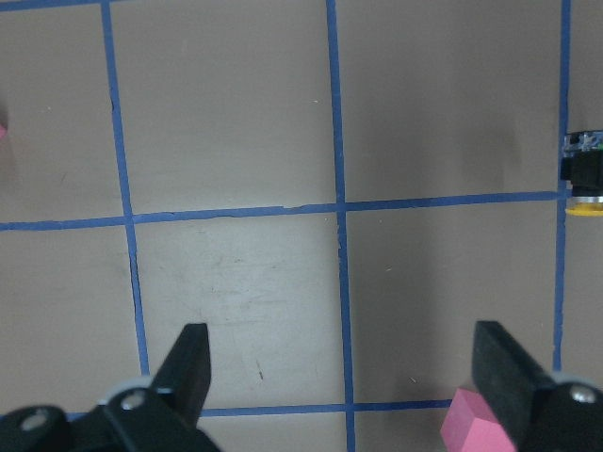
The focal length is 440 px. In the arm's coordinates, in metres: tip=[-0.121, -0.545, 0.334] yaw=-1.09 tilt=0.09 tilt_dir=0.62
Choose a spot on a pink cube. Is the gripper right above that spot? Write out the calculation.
Pink cube: pixel (472, 428)
Going straight down, the gripper lands at: (330, 224)
Gap right in the image ≈ 0.141 m
Gap up in the image ≈ -0.205 m
Image right, in the arm's axes = (cos(yaw), sin(yaw)) = (cos(-1.09), sin(-1.09)) = (0.462, -0.887)
Image up, in the arm's axes = (-sin(yaw), cos(yaw)) = (0.887, 0.462)
Move = gap right · image right + gap up · image up = 0.141 · (0.462, -0.887) + (-0.205) · (0.887, 0.462) = (-0.117, -0.220) m
New position = tip + move = (-0.121, -0.545) + (-0.117, -0.220) = (-0.238, -0.765) m
Distance to move = √((-0.117)² + (-0.220)²) = 0.249 m
Lined up (within 0.02 m)? 0.249 ≥ 0.02, so no
